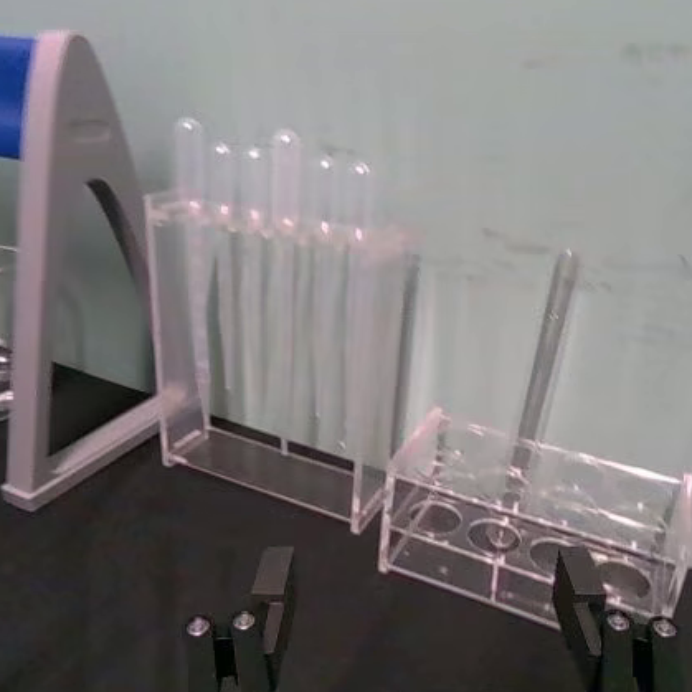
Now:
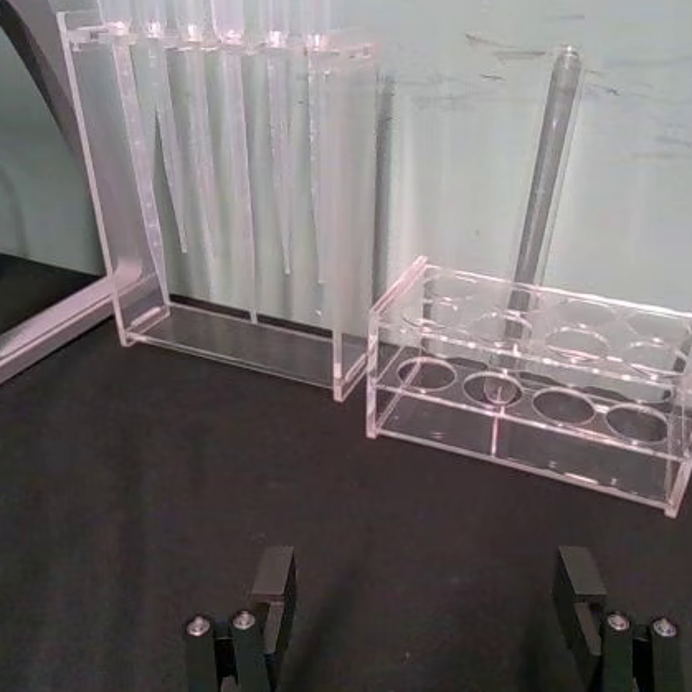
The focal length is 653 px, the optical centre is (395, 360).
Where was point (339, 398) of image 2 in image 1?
[356, 531]
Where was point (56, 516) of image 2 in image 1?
[100, 631]
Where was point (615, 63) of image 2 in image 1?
[608, 264]
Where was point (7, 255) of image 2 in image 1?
[66, 367]
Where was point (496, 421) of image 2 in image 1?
[496, 567]
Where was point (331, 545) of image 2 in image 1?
[340, 677]
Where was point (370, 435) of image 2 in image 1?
[382, 569]
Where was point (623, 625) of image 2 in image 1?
on the gripper
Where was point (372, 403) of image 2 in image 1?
[385, 539]
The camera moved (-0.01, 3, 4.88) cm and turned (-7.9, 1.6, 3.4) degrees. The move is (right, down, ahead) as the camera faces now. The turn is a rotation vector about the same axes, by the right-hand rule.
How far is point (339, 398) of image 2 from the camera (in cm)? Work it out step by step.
In image 1: (356, 531)
Lens distortion: small
Without the rotation = (356, 531) rotated by (7.9, -1.6, -3.4) degrees = (346, 440)
Disparity in y = 440 - 398 = 42 px
Pixels from centre = 440 - 360 = 80 px
Depth = (focal length * move down - pixels from centre * move ahead) / disparity = (653 * 3 - 80 * 4.88) / 42 = (1959 - 390.4) / 42 = 1568.6 / 42 = 37.3 cm
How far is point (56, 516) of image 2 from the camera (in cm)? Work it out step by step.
In image 1: (100, 631)
Lens distortion: small
Without the rotation = (100, 631) rotated by (7.9, -1.6, -3.4) degrees = (106, 550)
Disparity in x = 106 - 56 = 50 px
Pixels from centre = 106 - 395 = -289 px
Depth = (focal length * move right - pixels from centre * move ahead) / disparity = (653 * (-0.01) - (-289) * 4.88) / 50 = (-6.53 - (-1410.32)) / 50 = 1403.79 / 50 = 28.1 cm
